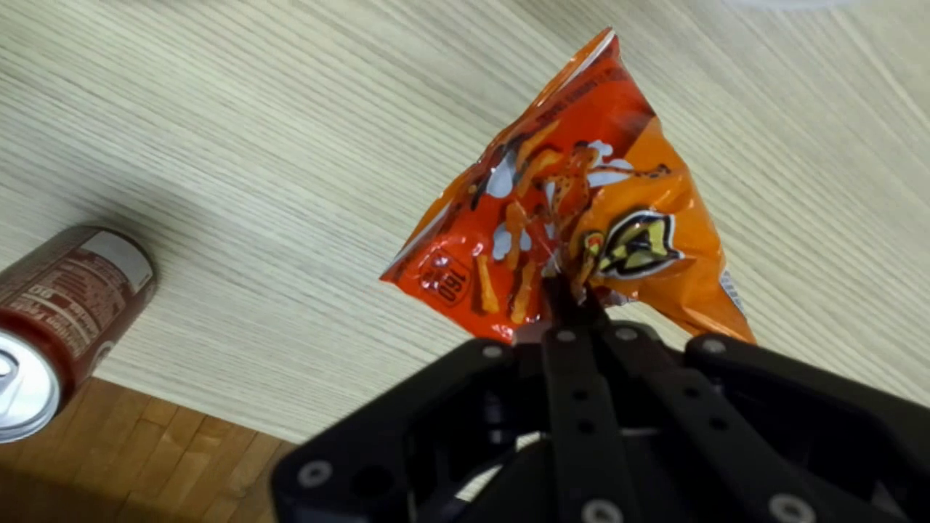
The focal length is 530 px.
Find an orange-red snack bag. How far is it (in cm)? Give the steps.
Location: (576, 204)
Edge pixels: (441, 313), (690, 178)
Apparent size = sqrt((690 - 441)**2 + (313 - 178)**2) = 283 px
Actual size ~ 8.1 cm
Distance from the camera = focal length * actual size / apparent size = 530 * 8.1 / 283 = 15.2 cm
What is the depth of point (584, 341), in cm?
11.9
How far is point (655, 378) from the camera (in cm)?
10.1
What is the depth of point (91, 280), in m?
0.24
